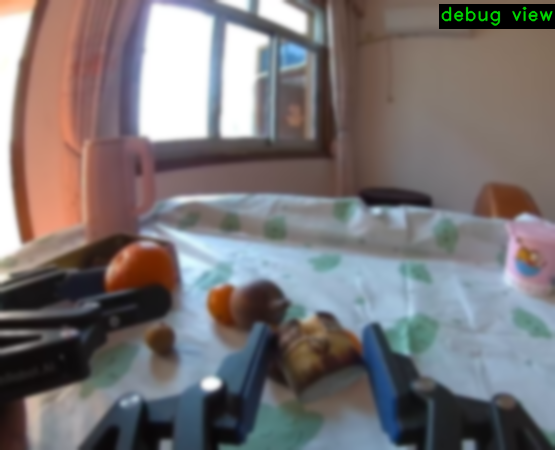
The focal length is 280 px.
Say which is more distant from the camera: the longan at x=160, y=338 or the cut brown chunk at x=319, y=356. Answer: the longan
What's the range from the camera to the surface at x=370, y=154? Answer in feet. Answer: around 8.2 feet
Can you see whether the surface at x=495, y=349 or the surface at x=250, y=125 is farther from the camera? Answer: the surface at x=250, y=125
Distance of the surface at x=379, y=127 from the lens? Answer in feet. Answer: around 7.8 feet
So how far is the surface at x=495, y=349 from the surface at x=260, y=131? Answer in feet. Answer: around 6.5 feet
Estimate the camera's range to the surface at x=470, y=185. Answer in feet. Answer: around 6.4 feet
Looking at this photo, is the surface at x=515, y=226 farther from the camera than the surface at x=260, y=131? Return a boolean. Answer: false
